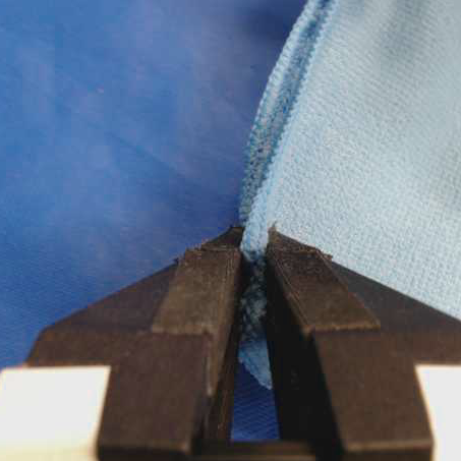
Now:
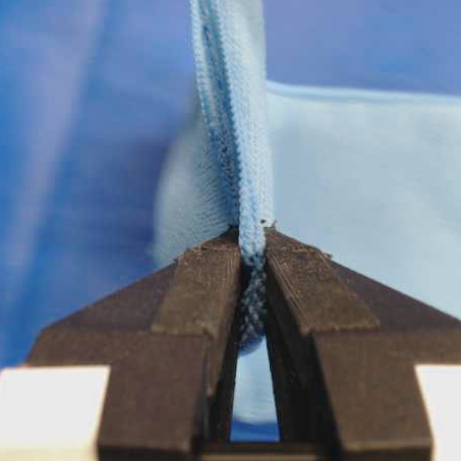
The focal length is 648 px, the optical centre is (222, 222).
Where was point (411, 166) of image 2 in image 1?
out of view
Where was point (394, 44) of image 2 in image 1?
out of view
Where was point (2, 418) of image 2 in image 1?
on the gripper
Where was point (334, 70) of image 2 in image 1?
out of view
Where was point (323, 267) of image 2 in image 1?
on the gripper
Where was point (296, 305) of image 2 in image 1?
on the gripper
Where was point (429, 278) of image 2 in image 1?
out of view
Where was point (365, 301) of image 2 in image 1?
on the gripper
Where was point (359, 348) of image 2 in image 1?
on the gripper
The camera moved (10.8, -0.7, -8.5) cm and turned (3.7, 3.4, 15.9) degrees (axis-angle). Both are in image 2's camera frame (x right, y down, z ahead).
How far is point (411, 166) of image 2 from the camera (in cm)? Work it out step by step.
Same point in image 1: out of view, so can't triangulate
Depth ≈ 26.2 cm
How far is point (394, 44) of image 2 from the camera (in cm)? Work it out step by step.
Same point in image 1: out of view, so can't triangulate
Depth ≈ 29.3 cm
